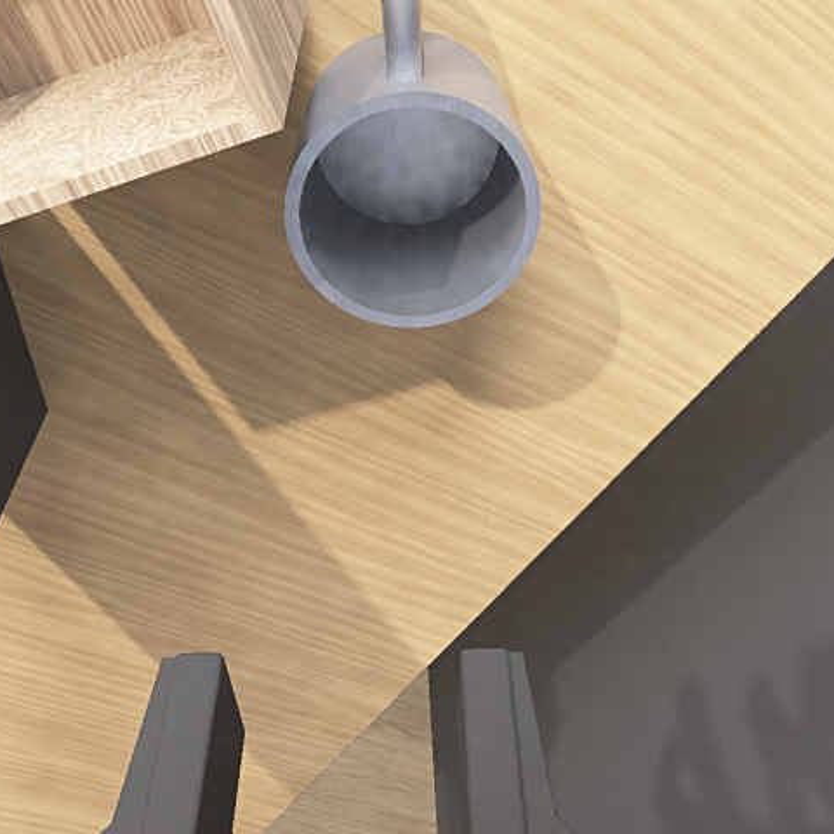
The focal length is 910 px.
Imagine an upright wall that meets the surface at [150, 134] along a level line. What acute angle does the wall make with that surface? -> 0 deg.
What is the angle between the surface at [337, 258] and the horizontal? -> 89 deg.
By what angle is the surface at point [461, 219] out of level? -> 87 deg.
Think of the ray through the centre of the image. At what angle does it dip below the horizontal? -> 51 deg.
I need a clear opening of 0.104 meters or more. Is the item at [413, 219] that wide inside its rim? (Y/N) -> N.
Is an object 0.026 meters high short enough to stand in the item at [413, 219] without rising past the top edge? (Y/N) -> Y.
